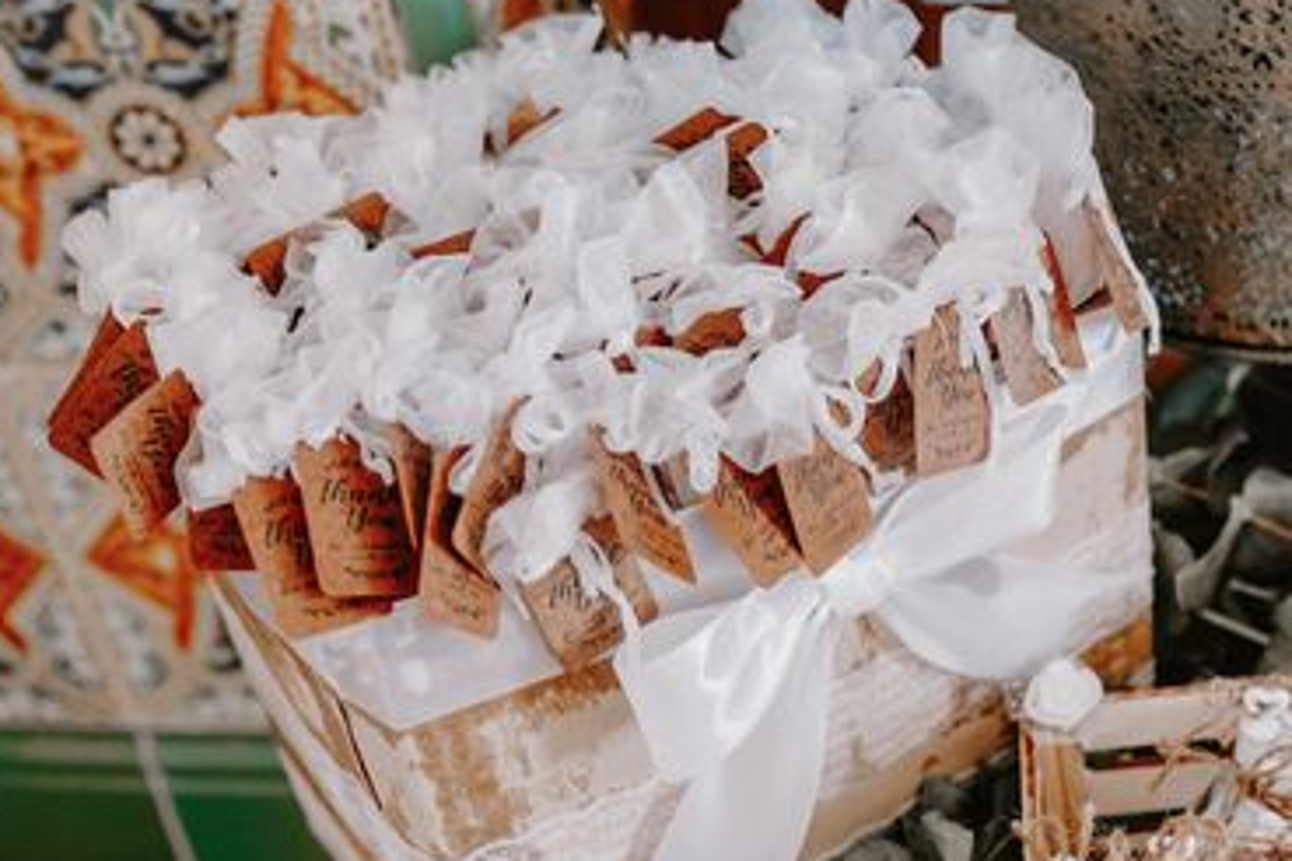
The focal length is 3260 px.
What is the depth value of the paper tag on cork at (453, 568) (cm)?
111.1
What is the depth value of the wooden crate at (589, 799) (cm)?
120.1
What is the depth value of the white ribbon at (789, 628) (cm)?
118.6
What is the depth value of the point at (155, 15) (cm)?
140.8
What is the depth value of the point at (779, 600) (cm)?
118.0
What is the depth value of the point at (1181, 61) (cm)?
127.7
